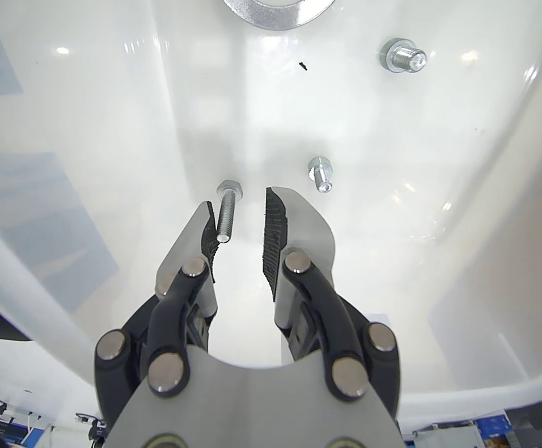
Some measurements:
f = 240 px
Does the gap between the lens and the glossy white plastic tray at <76, 152> exceed 20 cm?
1: Yes
2: No

2

what depth is the short steel bolt at <321, 175> at
1: 5.8 cm
2: 2.7 cm
3: 1.2 cm
4: 12.7 cm

4

Which is the more distant of the spot at <495, 35> and the spot at <271, 418>?
1: the spot at <495, 35>
2: the spot at <271, 418>

1

